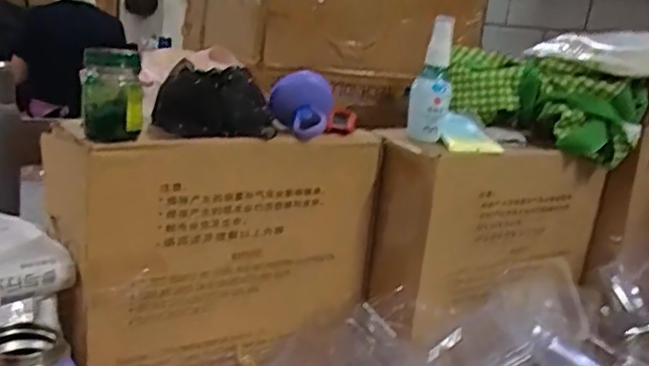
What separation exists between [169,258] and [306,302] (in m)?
0.152

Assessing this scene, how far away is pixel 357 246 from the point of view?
0.642 meters

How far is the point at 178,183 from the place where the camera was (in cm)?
51.6

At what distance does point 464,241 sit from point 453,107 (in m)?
0.171

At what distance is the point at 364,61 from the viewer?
2.777 ft

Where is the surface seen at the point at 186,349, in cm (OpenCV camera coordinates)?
(-12.1, 14.6, 56.4)

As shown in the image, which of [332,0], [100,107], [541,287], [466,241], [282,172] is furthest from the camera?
[332,0]

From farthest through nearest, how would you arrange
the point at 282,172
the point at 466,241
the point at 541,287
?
the point at 541,287 → the point at 466,241 → the point at 282,172

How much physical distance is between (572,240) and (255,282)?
0.391 meters

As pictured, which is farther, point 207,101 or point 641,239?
point 641,239

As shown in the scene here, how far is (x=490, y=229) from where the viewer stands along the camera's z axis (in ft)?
2.135

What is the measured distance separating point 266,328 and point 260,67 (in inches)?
12.56

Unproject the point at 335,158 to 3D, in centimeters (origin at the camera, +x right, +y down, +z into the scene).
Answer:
(1.1, -2.3, 60.0)

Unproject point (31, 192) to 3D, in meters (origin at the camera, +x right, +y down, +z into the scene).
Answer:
(-0.599, 0.019, 1.320)

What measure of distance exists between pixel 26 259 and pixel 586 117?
0.551 metres

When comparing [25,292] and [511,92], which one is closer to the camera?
[25,292]

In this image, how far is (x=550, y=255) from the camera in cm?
72.9

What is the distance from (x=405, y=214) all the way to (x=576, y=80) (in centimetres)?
25.2

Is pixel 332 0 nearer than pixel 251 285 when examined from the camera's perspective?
No

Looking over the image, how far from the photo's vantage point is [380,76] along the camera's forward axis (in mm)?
855

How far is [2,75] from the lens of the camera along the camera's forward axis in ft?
2.792

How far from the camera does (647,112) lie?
2.295 feet

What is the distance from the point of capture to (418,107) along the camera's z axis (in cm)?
63.7
